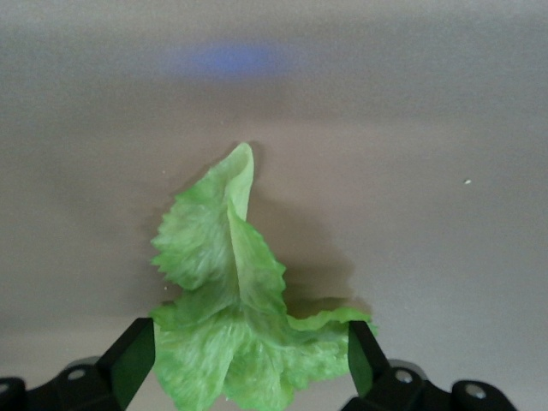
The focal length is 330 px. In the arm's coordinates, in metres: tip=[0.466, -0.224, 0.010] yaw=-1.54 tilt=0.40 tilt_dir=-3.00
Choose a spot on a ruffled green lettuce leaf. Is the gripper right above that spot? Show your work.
Ruffled green lettuce leaf: at (229, 321)
Where the gripper would land: (254, 327)
Offset right in the image: about -0.012 m
Offset up in the image: about 0.004 m
Image right, in the arm's axes = (cos(yaw), sin(yaw)) = (cos(-1.54), sin(-1.54)) = (0.031, -1.000)
Image up, in the arm's axes = (-sin(yaw), cos(yaw)) = (1.000, 0.031)
Move = offset right * image right + offset up * image up = -0.012 * (0.031, -1.000) + 0.004 * (1.000, 0.031) = (0.004, 0.012) m
New position = tip + move = (0.466, -0.224) + (0.004, 0.012) = (0.470, -0.212) m
Length of the move = sqrt(0.004^2 + 0.012^2) = 0.013 m
Lined up (within 0.02 m)? 0.013 < 0.02, so yes
